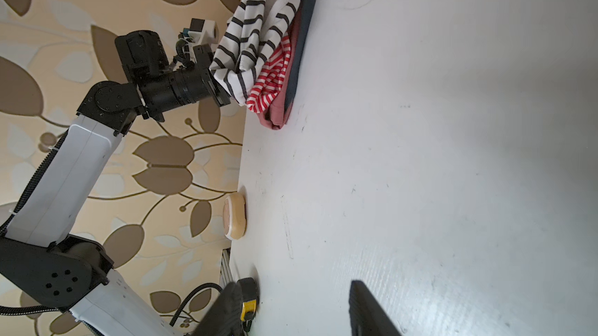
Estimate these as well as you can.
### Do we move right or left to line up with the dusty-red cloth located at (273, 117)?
left

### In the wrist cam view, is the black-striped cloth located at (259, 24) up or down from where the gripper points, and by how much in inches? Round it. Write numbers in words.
four inches up

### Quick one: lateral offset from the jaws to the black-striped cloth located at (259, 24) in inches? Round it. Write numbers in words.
two inches to the left

